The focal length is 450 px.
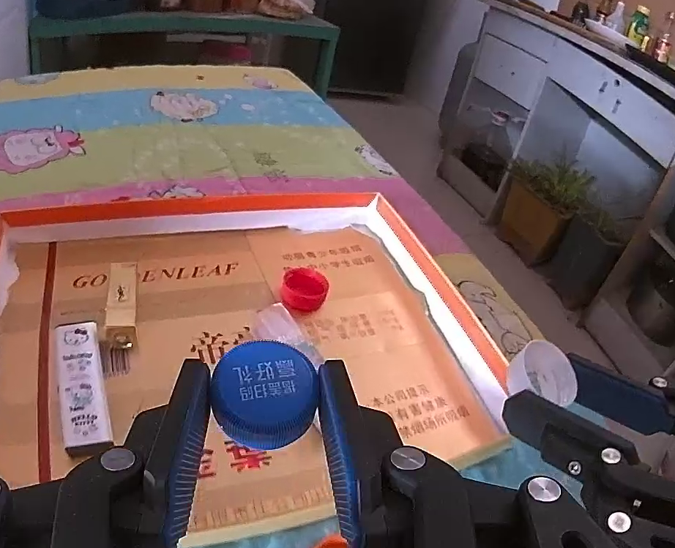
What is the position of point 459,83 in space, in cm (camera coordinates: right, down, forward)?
(54.9, -80.7, 178.2)

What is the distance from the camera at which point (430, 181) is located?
1.72 metres

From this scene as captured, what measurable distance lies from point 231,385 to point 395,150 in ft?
6.09

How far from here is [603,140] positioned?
1357mm

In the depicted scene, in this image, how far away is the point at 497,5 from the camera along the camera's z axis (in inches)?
49.23

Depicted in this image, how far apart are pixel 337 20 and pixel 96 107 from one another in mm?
1836

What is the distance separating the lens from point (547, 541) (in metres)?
0.06

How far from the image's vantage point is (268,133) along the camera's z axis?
19.62 inches

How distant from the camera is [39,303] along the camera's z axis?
238mm

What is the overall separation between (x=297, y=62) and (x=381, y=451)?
2453 mm

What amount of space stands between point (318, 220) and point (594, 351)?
1.17 meters

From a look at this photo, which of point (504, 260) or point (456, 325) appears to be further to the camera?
point (504, 260)

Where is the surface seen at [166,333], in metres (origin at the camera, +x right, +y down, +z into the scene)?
(-0.099, 0.036, 0.250)

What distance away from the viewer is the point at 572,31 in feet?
3.39

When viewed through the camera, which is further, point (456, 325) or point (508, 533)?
point (456, 325)

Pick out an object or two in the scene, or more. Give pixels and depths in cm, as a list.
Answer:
- cartoon-print tablecloth (157, 135): 43.7 cm
- shallow orange-rimmed box (194, 206): 31.2 cm
- white patterned lighter box (80, 388): 19.5 cm
- blue bottle cap (265, 391): 11.2 cm
- red cap (301, 289): 30.1 cm

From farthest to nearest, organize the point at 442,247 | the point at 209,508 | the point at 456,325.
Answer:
the point at 442,247 > the point at 456,325 > the point at 209,508

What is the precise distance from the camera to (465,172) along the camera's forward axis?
163.2cm
